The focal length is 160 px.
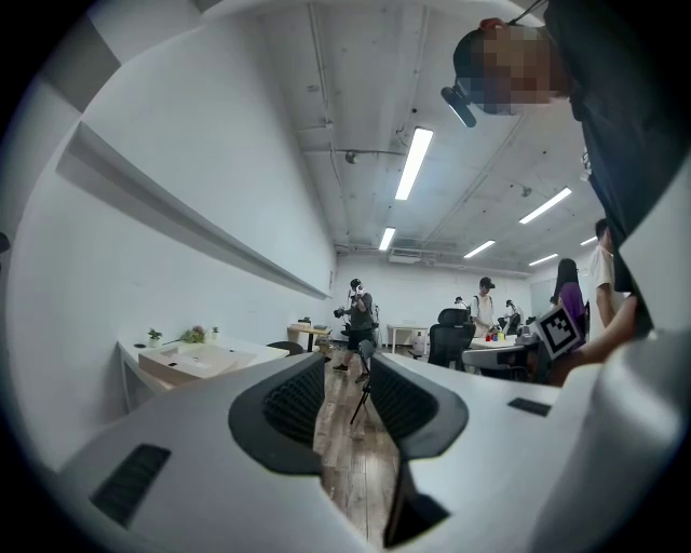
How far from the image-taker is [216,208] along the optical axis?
800mm

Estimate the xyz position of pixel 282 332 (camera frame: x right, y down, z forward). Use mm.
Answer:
(-924, 812, 2156)

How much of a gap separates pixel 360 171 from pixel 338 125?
0.90m

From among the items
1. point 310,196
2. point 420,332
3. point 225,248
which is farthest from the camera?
point 420,332

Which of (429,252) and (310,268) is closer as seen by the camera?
(310,268)

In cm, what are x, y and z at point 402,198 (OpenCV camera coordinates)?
(87.3, -122.9, 238.4)

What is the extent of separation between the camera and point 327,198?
115.66 inches

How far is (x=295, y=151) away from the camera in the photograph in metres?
1.71

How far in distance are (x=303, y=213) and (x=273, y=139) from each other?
1.13 m

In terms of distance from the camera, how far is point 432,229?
4.07m

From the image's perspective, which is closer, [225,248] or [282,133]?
[225,248]

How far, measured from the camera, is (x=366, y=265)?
5.31 meters

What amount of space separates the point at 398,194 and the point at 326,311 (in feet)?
12.24

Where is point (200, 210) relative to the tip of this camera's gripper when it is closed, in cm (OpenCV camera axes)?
(-82.3, -41.5, 57.5)

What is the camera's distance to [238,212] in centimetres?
99.8

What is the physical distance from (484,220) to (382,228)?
2.70 meters

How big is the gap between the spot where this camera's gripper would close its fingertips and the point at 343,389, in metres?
2.34

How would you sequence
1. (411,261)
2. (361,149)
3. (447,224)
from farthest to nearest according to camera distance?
(411,261), (447,224), (361,149)

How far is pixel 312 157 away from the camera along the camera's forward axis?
79.80 inches

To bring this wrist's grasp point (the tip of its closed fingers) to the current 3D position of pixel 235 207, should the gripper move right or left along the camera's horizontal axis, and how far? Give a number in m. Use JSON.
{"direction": "left", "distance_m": 0.792}

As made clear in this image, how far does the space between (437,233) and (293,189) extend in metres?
3.86

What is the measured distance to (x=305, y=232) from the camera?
95.08 inches

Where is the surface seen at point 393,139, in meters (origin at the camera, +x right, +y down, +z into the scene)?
(0.609, -1.789, 1.743)

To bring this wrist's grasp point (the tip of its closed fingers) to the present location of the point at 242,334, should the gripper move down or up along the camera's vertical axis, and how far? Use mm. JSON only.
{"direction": "down", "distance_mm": 499}

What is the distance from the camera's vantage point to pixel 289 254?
1.95 meters

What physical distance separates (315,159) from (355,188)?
1005 mm

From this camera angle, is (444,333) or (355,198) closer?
(444,333)
